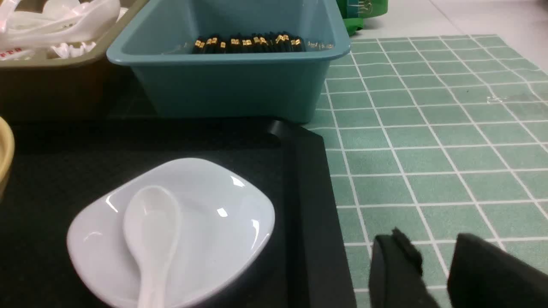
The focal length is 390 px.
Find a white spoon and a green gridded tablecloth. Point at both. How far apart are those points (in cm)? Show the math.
White spoon: pixel (150, 231), depth: about 27.7 cm
Green gridded tablecloth: pixel (428, 141), depth: about 36.7 cm
Offset in the image plane: about 24.2 cm
Depth offset = 36.7 - 27.7 = 9.0 cm
Straight-line distance = sqrt(offset in the image plane^2 + depth offset^2) = sqrt(24.2^2 + 9.0^2) = 25.8 cm
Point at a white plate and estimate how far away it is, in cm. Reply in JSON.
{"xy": [201, 223], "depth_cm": 28.1}
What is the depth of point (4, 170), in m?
0.24
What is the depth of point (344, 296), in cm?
21.9
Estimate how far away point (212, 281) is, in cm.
23.5
